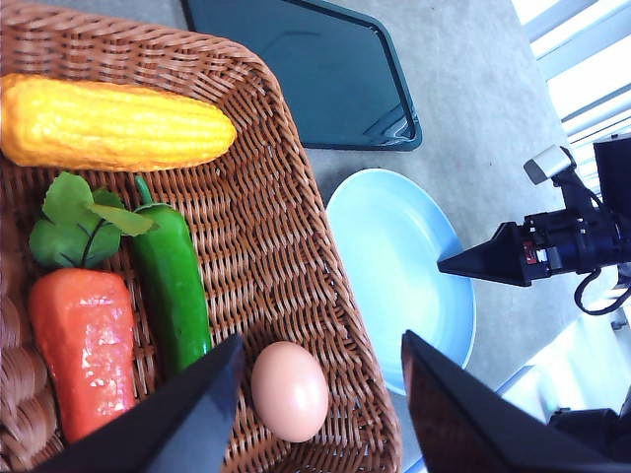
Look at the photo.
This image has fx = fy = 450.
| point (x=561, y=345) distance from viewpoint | 0.613 metres |
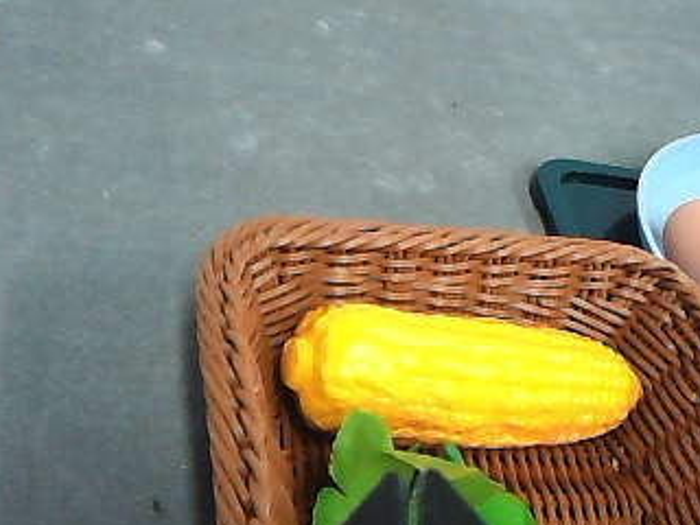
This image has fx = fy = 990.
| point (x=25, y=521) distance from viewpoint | 0.319 metres |
